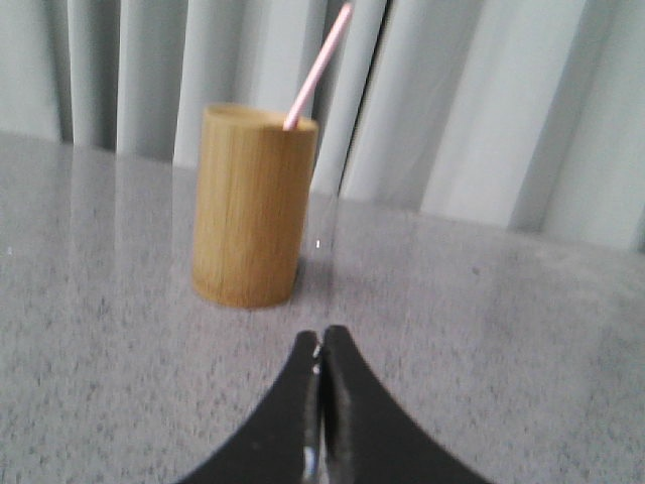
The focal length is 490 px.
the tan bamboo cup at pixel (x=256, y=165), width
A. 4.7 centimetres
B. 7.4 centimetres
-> B. 7.4 centimetres
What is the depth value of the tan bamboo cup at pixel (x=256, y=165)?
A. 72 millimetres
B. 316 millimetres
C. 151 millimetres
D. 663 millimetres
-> B. 316 millimetres
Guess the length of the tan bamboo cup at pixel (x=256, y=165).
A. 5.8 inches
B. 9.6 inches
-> A. 5.8 inches
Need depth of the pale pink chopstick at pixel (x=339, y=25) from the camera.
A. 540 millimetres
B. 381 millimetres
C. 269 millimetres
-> B. 381 millimetres
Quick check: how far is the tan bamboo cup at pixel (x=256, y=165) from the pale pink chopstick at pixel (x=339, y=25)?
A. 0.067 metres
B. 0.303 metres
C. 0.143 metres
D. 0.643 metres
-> C. 0.143 metres
